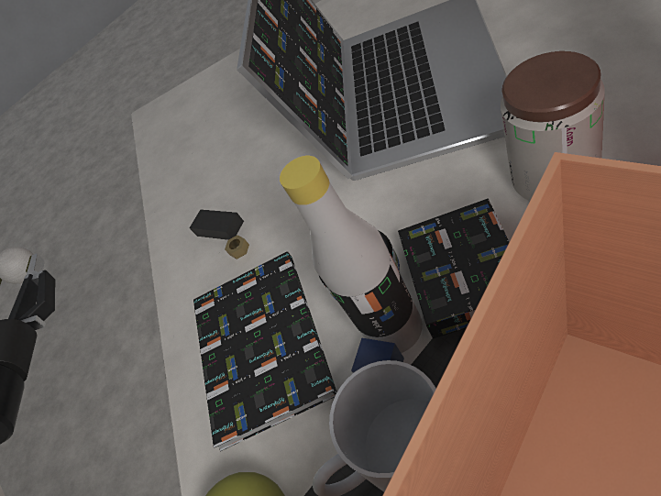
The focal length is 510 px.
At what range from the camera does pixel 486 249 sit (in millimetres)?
488

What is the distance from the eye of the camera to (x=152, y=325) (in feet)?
5.149

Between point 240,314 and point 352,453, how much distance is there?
0.230 m

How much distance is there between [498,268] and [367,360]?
0.761 feet

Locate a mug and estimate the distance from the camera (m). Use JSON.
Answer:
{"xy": [373, 424], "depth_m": 0.456}

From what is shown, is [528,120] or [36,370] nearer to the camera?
[528,120]

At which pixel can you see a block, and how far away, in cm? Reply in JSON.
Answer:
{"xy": [216, 224], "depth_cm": 68.0}

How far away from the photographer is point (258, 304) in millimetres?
578

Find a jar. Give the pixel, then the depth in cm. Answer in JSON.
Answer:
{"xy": [551, 114], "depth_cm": 43.4}

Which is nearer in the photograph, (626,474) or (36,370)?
(626,474)

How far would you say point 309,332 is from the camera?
530 millimetres

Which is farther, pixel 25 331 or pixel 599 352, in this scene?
pixel 25 331

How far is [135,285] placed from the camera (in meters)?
1.712

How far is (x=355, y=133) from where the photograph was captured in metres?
0.694

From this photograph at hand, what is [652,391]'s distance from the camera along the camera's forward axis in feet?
1.286

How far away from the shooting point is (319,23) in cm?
77.8

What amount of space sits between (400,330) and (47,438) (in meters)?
1.418

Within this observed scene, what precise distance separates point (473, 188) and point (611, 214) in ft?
0.943

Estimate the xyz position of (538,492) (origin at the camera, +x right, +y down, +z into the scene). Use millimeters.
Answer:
(157, 184, 380)

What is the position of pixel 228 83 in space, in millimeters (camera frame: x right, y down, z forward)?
(-186, -300, 930)

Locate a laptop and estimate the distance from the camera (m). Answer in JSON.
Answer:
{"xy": [374, 79], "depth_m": 0.748}
